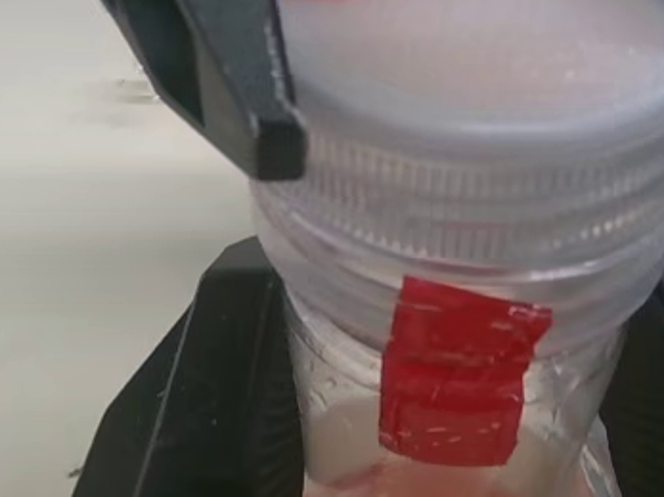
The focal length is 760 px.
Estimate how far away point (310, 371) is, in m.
0.07
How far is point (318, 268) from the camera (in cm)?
5.7
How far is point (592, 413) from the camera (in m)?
0.07
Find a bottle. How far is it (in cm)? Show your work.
Location: (418, 377)
Edges: (271, 261), (642, 303)
Size in pixels = sqrt((642 - 271)**2 + (303 - 261)**2) = 373 px
Actual size ~ 3.0 cm
Distance = focal length * actual size / size in pixels = 760 * 3.0 / 373 = 6.1 cm
